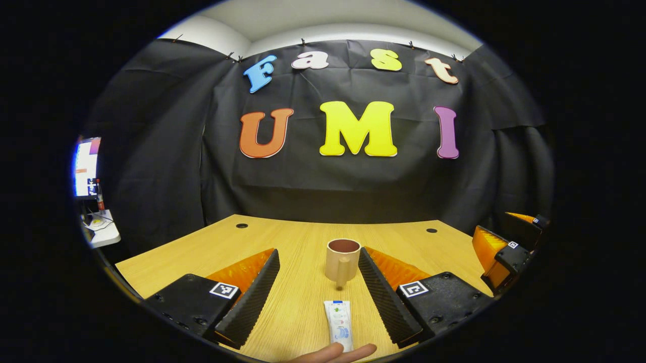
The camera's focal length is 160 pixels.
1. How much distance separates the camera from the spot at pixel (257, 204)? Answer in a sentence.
The spot at pixel (257, 204) sits about 0.709 metres away.
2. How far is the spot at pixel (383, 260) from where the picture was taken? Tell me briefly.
About 0.111 metres from the camera.
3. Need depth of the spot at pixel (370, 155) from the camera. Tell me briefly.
Estimated at 0.627 metres.
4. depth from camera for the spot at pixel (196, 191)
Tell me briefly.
Close to 0.673 metres.
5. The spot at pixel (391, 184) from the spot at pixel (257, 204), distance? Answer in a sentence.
I get 0.603 metres.
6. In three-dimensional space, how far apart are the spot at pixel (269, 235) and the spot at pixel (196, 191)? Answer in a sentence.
It's about 0.533 metres.
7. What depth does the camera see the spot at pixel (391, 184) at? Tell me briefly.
Depth: 0.619 metres.
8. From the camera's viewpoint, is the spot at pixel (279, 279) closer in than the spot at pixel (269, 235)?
yes
